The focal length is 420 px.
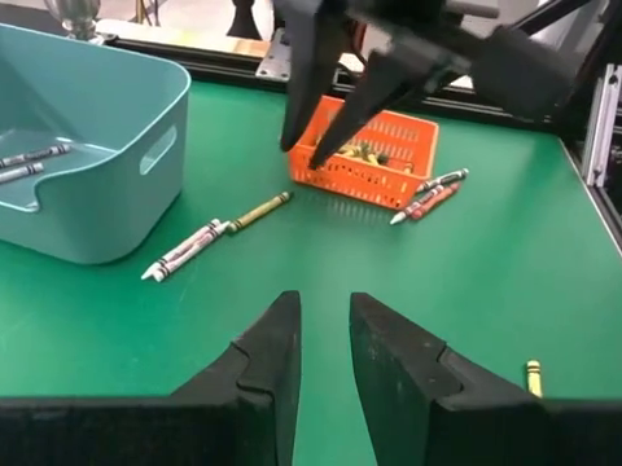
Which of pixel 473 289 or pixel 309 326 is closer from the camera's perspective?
pixel 309 326

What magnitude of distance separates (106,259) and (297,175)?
21.1 cm

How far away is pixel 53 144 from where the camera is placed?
1.521 feet

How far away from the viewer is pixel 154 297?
0.344 m

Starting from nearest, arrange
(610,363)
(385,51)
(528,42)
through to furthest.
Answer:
(528,42) < (385,51) < (610,363)

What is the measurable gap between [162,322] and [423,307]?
220mm

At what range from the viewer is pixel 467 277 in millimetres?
400

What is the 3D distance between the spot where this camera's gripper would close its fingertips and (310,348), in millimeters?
230

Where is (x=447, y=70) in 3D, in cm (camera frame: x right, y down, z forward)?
(6.5, -7.8, 20.5)

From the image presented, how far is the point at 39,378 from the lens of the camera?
0.935 ft

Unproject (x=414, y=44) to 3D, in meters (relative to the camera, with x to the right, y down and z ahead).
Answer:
(0.048, -0.089, 0.200)

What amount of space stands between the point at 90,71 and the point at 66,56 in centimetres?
2.7

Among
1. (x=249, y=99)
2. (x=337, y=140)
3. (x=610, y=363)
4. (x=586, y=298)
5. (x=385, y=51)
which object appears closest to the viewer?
(x=385, y=51)

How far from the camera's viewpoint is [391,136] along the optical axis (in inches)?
19.74

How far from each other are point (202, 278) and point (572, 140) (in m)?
0.532

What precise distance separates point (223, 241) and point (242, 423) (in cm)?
37.0

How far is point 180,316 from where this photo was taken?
0.335 meters

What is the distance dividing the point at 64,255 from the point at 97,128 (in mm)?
177

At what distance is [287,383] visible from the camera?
2.55 inches

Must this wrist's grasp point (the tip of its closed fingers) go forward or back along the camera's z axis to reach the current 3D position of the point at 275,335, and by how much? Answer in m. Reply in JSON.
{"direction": "back", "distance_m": 0.032}

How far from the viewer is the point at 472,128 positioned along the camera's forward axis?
1.953 feet

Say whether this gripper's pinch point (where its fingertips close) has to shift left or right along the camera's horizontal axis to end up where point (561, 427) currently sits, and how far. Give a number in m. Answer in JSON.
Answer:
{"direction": "right", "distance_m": 0.017}

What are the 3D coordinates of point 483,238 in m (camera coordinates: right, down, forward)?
(0.177, 0.006, 0.440)

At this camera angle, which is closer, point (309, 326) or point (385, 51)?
point (385, 51)

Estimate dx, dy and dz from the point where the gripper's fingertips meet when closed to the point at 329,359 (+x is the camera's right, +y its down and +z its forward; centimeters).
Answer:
(1.0, 7.8, 21.5)

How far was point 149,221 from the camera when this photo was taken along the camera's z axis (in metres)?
0.375

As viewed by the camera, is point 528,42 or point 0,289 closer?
point 528,42
